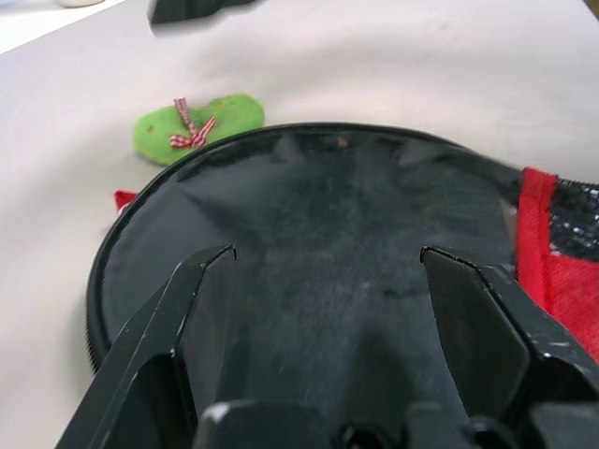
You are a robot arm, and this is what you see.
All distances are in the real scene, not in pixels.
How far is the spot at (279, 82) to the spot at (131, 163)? About 129 millimeters.
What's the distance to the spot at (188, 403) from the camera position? About 63 millimeters.
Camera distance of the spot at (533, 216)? About 159 millimeters.
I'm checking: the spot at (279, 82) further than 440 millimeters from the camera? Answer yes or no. No.
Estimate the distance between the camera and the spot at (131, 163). About 221 millimeters.
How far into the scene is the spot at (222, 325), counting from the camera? About 91 millimeters.
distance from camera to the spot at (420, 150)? About 197 millimeters.
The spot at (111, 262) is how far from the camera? About 145 millimeters.
